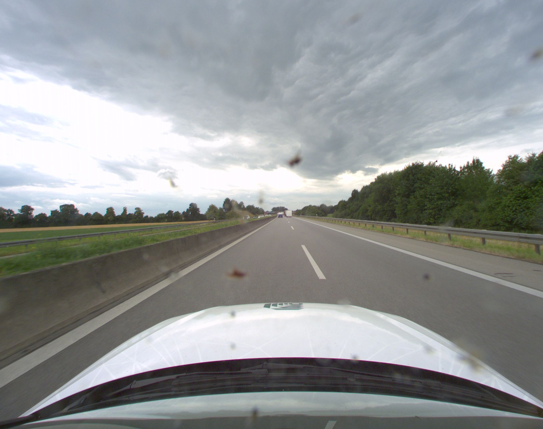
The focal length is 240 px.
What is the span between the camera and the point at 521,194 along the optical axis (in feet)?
95.1

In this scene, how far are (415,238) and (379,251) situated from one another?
5525 mm

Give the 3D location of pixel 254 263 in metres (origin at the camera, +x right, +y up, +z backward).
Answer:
(-0.52, -1.48, -7.43)

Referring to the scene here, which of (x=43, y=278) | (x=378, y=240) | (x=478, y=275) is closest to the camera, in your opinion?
(x=43, y=278)

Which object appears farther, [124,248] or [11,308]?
[124,248]

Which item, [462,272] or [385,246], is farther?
[385,246]

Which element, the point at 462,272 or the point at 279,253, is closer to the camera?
the point at 462,272

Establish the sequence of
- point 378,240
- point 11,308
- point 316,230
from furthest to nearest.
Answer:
point 316,230 → point 378,240 → point 11,308

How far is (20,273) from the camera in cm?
321

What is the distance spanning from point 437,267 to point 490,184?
164ft

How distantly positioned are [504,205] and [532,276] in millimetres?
35074

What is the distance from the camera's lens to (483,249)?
8470 millimetres

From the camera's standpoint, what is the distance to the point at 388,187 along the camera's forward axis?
67.1 meters

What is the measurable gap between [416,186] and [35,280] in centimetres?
6312

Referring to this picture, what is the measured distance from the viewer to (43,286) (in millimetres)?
3399

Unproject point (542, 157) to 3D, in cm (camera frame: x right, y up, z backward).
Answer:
(3289, 681, -2781)

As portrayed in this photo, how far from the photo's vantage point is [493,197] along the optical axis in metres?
34.8

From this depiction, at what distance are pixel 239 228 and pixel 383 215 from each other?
211ft

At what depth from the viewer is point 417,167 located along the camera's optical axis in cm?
5483

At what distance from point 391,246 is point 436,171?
5259 centimetres

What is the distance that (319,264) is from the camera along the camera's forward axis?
702 cm

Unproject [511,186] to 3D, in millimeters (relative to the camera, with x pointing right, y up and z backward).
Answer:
(32629, 3832, -31340)

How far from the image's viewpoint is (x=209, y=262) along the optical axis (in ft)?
25.8
